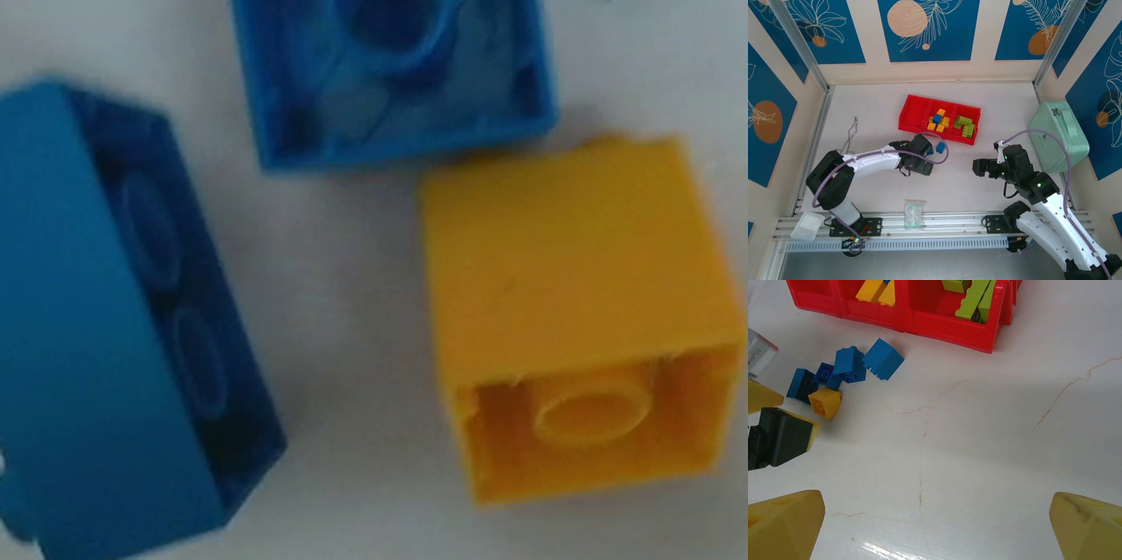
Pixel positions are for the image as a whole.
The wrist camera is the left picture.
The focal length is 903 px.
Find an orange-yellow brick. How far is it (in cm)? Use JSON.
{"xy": [585, 316], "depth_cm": 9.1}
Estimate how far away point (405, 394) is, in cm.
12.1
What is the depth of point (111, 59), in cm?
11.6
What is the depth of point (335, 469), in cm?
12.2
